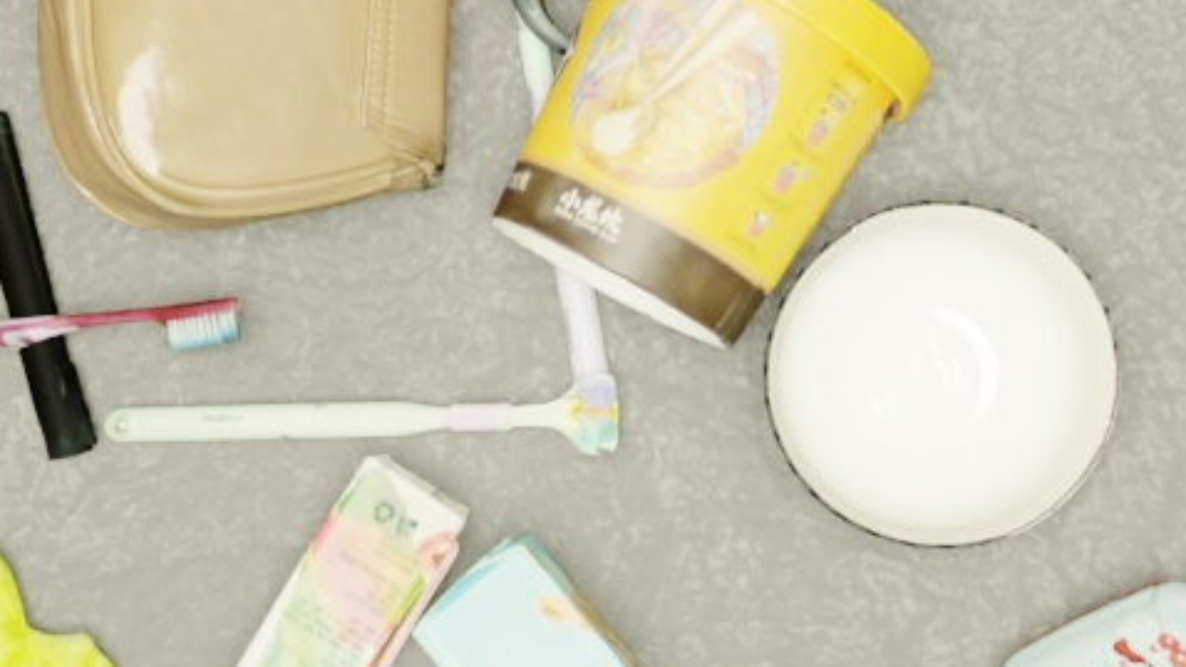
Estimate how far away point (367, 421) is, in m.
0.813
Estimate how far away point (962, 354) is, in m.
0.748
